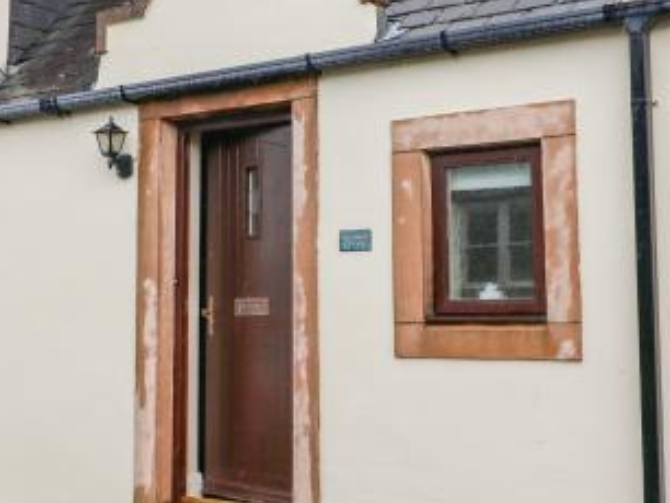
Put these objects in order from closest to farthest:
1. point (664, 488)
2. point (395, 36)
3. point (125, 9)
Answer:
1. point (664, 488)
2. point (395, 36)
3. point (125, 9)

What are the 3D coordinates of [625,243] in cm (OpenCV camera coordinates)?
(145, -4, 541)

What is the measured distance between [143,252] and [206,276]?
1.55ft

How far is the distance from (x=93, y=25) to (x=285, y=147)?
266 cm

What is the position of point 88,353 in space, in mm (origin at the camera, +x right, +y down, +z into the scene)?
(-1730, 712, 7346)

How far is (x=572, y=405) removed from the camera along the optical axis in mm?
5476

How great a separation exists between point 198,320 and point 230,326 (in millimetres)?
234

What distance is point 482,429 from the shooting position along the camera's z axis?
573cm

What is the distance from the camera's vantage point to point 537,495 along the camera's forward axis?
18.2ft

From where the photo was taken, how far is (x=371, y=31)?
20.3 feet

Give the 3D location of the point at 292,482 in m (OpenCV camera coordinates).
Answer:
(-0.27, 1.44, 6.67)

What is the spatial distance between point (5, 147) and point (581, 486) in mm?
4917

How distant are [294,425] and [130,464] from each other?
1.36 meters

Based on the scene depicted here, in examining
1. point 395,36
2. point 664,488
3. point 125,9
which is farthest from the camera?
point 125,9

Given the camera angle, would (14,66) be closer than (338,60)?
No

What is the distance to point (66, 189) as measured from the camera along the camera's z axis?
7.52 m

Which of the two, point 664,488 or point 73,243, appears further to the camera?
point 73,243

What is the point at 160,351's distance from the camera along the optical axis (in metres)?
6.97

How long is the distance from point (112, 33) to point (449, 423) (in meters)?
3.66

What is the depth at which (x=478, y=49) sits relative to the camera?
5838 mm

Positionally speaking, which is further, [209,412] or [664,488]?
[209,412]

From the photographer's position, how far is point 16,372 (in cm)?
774

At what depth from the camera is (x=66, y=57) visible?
8.30 meters
